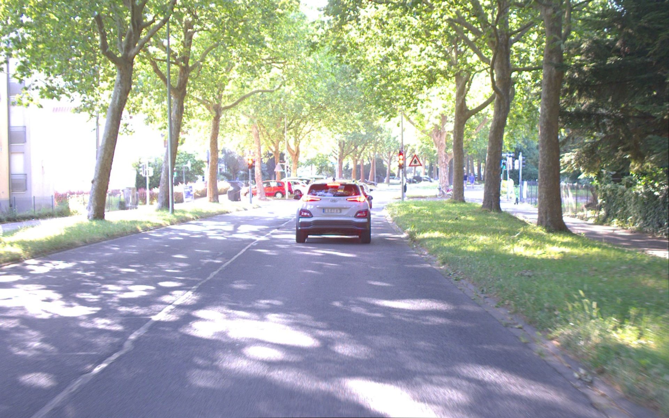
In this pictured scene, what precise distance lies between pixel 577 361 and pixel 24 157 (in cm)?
6200

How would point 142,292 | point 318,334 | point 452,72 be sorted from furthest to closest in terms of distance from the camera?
point 452,72, point 142,292, point 318,334

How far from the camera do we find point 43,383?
28.7 ft

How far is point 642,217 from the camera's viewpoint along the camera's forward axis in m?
44.6

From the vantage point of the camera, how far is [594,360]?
9582 mm

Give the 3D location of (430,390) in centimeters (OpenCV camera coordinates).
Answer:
(69, 131, 846)

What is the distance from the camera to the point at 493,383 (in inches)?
350

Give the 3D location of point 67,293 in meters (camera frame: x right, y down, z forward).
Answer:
(-3.45, 1.15, 15.53)

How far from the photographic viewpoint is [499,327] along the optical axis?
12.1 meters

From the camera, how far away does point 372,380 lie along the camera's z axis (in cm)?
903

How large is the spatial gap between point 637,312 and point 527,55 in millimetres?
36989

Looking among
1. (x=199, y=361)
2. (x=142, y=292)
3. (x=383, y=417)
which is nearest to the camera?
(x=383, y=417)

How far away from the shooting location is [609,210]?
49459mm

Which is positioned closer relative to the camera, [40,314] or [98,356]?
[98,356]

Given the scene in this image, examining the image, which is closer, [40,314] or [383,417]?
[383,417]

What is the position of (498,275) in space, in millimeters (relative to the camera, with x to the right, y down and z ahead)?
(2364, 994, 17020)

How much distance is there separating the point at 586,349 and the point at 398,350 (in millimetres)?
1640

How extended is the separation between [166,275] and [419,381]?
9.92 m

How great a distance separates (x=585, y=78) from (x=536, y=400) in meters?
24.3

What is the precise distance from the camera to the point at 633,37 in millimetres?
30133

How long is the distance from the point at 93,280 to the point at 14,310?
3.85 metres

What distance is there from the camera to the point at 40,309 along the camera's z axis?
13668 millimetres

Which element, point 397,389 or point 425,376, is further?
point 425,376
